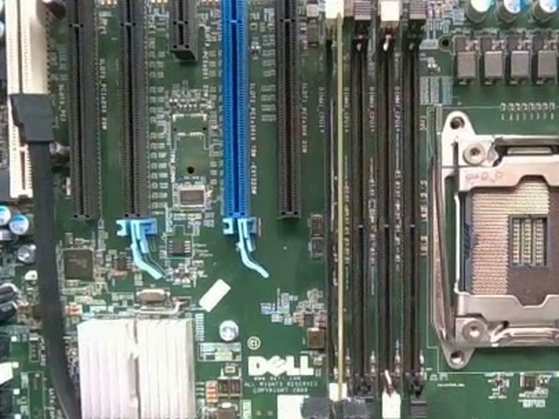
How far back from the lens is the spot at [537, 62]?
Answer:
around 0.211 metres
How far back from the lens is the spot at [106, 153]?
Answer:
around 0.227 metres
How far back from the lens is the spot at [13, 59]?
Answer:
around 0.215 metres
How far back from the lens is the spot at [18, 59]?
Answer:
around 0.216 metres
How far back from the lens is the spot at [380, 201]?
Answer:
around 0.217 metres
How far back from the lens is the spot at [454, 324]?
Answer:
around 0.212 metres
